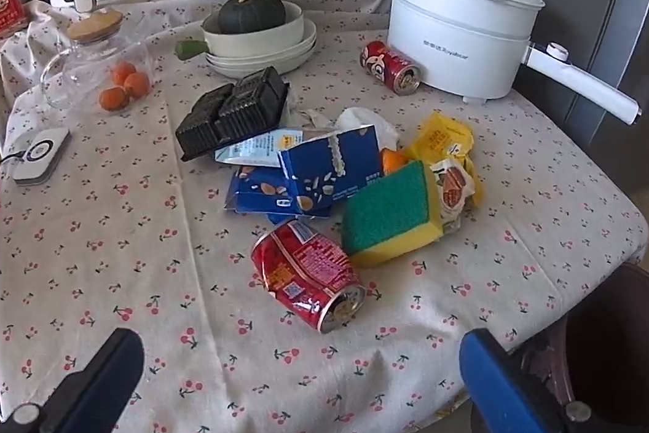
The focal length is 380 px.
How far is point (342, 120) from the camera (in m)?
0.392
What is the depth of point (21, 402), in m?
0.224
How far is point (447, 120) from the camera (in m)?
0.426
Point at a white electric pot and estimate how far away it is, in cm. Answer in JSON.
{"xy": [461, 20], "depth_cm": 40.5}
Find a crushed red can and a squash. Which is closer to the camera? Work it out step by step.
Crushed red can: at (304, 267), depth ≈ 28.9 cm
Squash: at (249, 12), depth ≈ 46.3 cm
Compare the depths: 28.9 < 46.3
Closer to the camera: crushed red can
